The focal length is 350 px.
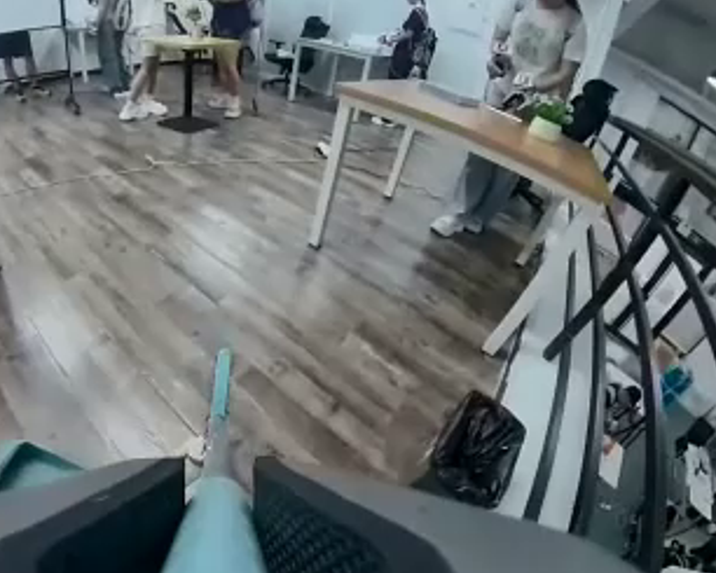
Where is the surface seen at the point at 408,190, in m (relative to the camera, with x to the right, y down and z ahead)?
(0.374, -0.675, 2.587)

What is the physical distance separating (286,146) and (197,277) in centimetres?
176.2

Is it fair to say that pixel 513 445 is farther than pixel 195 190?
No

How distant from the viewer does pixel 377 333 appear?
1406 mm

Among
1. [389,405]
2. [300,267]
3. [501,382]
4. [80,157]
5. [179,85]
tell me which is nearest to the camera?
[389,405]

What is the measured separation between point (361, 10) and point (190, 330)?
4.660 metres

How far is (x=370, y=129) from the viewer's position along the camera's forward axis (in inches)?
143.96

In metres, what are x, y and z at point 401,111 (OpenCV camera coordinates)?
(0.176, -0.600, 1.207)

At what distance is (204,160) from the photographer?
2147mm

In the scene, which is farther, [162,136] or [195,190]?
[162,136]

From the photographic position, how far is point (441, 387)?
4.285ft

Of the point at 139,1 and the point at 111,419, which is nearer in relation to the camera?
the point at 111,419

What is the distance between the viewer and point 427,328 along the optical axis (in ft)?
4.979

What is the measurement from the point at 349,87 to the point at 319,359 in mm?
992

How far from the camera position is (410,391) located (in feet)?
4.092

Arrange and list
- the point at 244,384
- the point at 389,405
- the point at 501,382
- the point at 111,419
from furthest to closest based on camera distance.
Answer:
the point at 501,382
the point at 389,405
the point at 244,384
the point at 111,419

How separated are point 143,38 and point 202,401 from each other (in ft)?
9.306

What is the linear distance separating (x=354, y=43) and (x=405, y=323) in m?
3.867

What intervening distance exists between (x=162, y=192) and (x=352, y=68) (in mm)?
3671

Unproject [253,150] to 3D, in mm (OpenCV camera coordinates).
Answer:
(-726, -1024, 2462)

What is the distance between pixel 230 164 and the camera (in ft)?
7.125

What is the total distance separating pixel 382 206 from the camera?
88.98 inches

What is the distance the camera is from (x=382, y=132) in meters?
3.694
